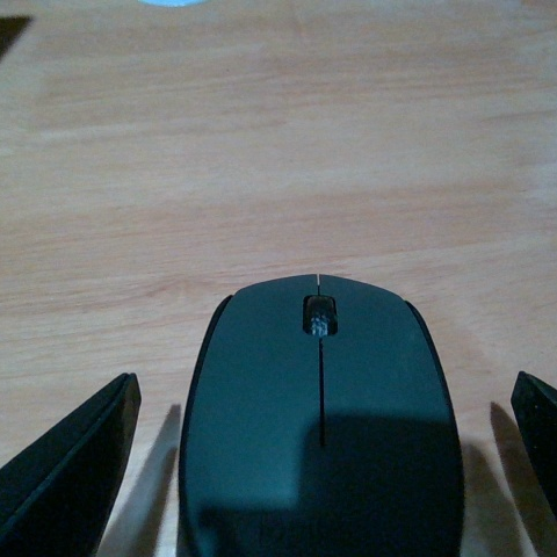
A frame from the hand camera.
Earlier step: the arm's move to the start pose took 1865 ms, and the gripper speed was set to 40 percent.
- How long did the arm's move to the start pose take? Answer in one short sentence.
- The move to the start pose took 1865 ms.
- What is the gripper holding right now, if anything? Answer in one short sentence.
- The gripper isn't holding anything.
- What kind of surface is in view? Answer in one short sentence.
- It is a light surface with a wood grain pattern.
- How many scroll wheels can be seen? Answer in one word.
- One
